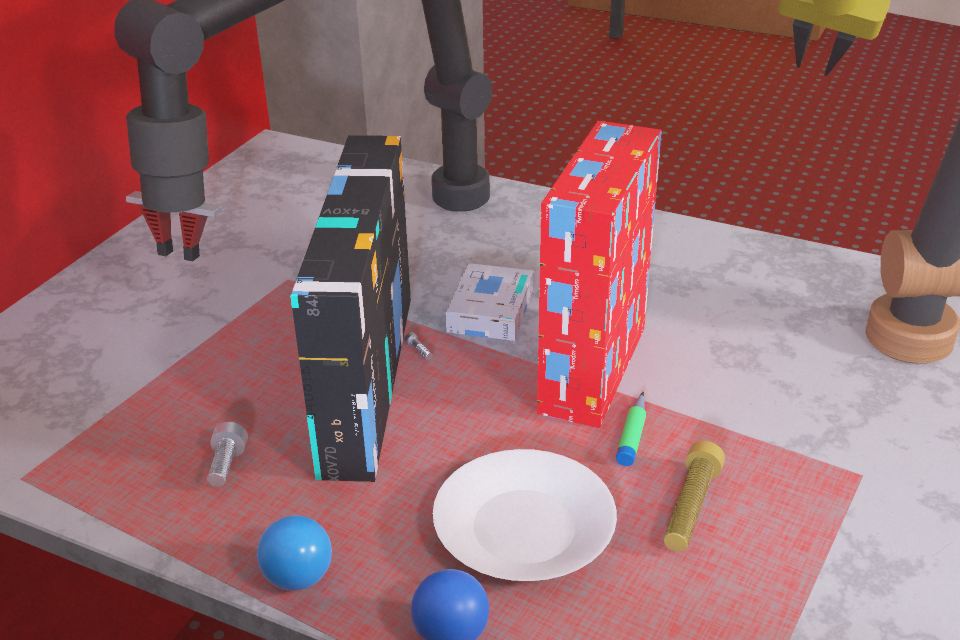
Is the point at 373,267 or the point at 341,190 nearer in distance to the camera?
the point at 373,267

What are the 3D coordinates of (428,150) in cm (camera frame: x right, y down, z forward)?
(-11.4, -37.4, 243.0)

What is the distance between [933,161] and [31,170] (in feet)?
7.75

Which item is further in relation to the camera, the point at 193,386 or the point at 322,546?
the point at 193,386

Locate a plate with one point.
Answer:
[524,515]

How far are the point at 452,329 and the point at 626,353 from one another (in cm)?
18.3

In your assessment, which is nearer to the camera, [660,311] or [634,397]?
[634,397]

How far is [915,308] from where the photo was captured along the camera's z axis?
1057mm

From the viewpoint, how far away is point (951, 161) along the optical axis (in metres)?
0.94

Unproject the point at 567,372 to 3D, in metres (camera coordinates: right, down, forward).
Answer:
(0.078, 0.047, 0.979)

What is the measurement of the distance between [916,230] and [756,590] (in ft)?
1.28

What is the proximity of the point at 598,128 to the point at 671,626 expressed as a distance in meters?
0.44

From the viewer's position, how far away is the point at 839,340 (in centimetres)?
110.8

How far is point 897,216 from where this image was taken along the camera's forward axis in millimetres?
2612

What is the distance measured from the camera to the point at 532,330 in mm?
1131

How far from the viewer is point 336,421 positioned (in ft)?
2.99

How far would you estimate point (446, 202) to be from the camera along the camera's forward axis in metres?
1.33

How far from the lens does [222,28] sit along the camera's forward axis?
1002 millimetres
